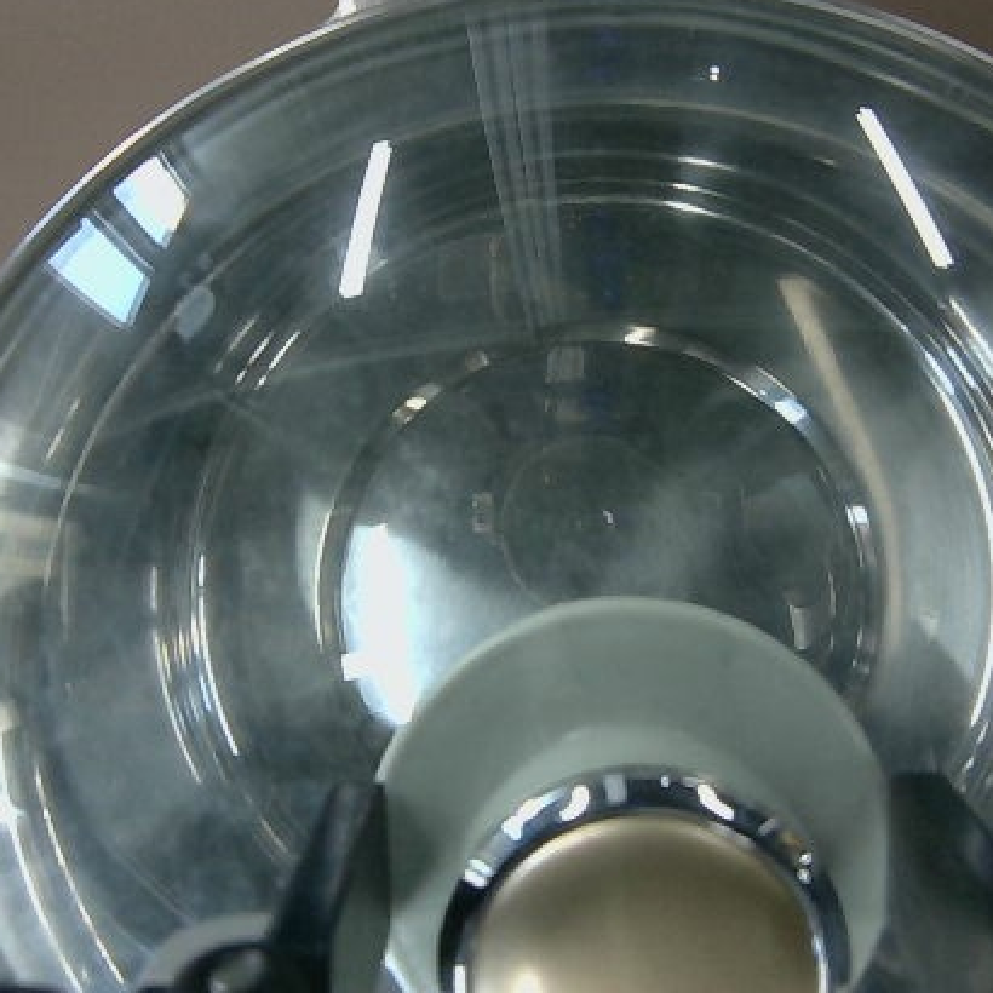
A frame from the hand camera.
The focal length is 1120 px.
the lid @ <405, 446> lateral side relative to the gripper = Left
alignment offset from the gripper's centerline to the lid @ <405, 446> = 5 centimeters to the left and 4 centimeters up
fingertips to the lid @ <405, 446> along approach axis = 11 centimeters
